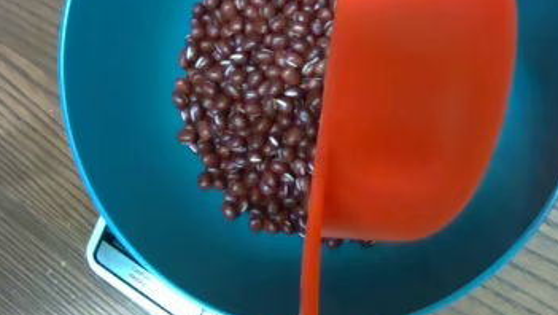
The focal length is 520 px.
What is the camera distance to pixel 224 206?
21.3 centimetres

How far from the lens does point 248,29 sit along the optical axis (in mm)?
209

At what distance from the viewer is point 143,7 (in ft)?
0.66

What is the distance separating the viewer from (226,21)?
0.21m

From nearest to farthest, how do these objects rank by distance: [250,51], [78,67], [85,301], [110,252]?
[78,67], [250,51], [110,252], [85,301]

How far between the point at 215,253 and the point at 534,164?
11.6 centimetres

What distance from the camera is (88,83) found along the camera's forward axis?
18.5 centimetres

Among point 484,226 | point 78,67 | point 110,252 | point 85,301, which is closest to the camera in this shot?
point 484,226

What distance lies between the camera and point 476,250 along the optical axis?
15.3 cm

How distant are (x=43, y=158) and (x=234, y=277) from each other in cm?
16.9

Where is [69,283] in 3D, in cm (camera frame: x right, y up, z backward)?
(-11.8, -7.2, -29.8)

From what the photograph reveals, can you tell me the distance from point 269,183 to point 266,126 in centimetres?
2.2

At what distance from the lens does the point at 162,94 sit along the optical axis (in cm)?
21.4

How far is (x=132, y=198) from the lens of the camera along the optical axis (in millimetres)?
187

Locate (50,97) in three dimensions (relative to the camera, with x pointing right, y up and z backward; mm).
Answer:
(-126, 33, -299)

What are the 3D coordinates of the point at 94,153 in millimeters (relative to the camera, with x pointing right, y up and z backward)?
(-63, 1, -182)

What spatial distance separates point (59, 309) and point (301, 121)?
0.644 ft

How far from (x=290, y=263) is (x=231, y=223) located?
3.0 centimetres

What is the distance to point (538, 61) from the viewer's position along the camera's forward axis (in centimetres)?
16.1

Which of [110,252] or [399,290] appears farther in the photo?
[110,252]

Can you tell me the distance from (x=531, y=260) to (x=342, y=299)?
11.4 centimetres
